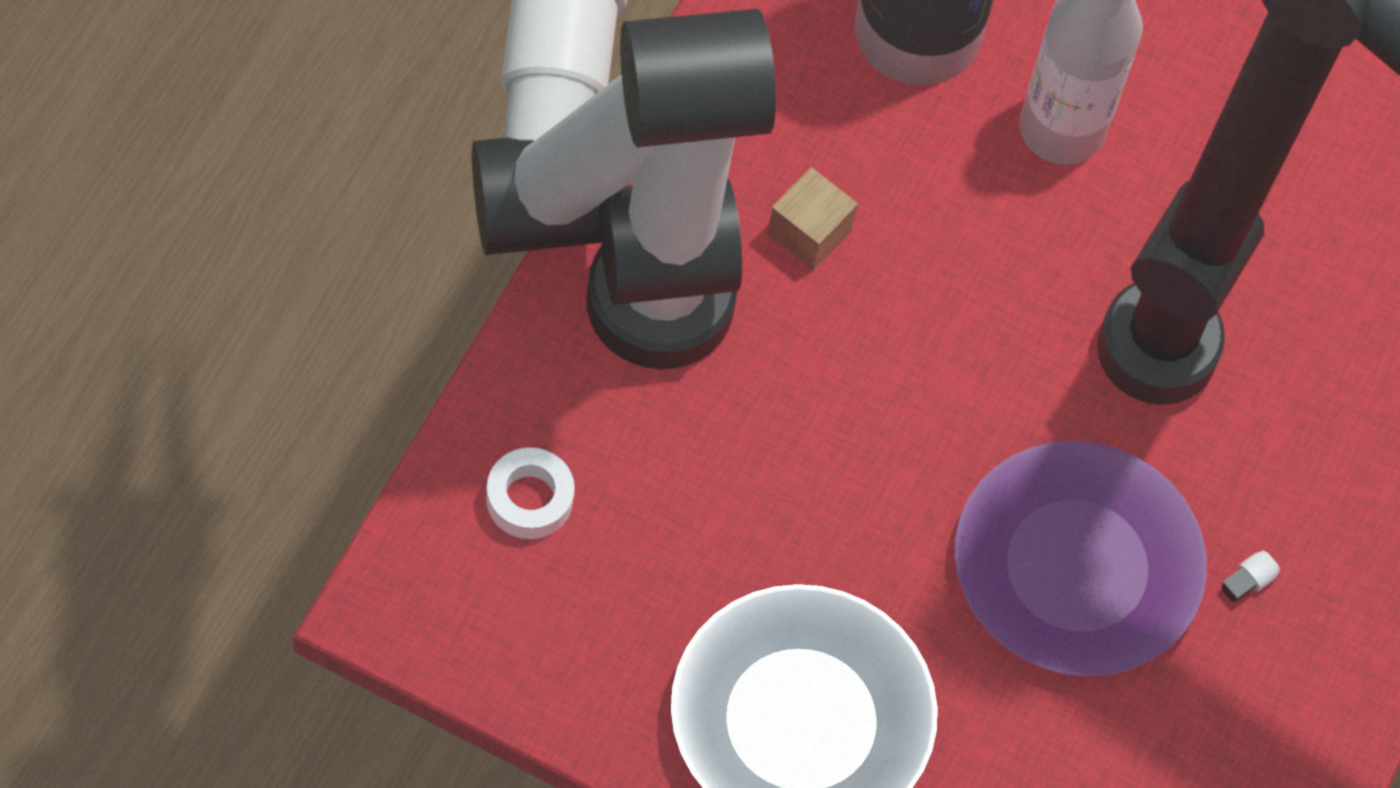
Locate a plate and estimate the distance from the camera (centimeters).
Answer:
[803, 695], 263.9 centimeters

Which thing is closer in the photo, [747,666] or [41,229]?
[747,666]

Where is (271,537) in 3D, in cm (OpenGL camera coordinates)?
(-34.9, -11.7, -341.8)

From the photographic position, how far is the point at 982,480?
2.696m

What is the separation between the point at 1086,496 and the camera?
8.893 ft

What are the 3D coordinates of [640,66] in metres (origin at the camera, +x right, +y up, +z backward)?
(-0.034, 0.189, -2.424)

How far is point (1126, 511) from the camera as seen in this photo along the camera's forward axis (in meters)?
2.707

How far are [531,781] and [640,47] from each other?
3.462 ft

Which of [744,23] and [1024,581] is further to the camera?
[1024,581]

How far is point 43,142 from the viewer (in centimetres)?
355.4

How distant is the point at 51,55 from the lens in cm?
358.9

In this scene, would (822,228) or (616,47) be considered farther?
(616,47)

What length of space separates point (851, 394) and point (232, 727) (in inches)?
32.21

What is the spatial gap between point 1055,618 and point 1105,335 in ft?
0.635

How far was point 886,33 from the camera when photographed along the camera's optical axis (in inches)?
109.94

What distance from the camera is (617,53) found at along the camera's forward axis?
11.918 ft

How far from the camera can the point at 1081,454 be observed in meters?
2.711

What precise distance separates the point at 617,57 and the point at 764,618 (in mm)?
1081
